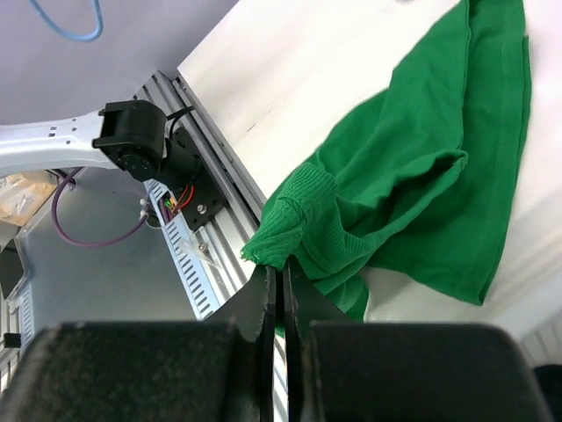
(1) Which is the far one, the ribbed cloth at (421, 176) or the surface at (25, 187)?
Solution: The surface at (25, 187)
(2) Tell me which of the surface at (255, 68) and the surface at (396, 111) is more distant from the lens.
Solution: The surface at (255, 68)
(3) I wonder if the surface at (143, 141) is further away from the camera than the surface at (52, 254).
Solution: No
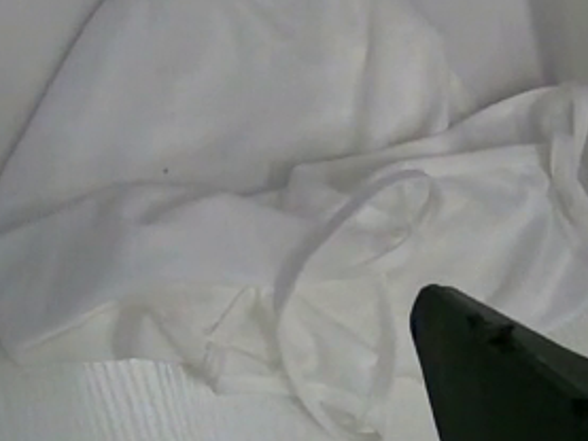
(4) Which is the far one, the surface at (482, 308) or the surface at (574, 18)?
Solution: The surface at (574, 18)
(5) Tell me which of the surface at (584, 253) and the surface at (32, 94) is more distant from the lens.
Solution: The surface at (584, 253)
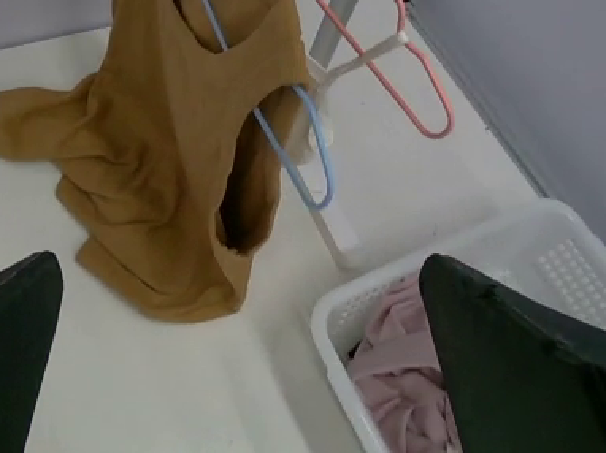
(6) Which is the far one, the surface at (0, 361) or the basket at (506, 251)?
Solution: The basket at (506, 251)
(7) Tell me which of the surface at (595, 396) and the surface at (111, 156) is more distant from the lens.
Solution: The surface at (111, 156)
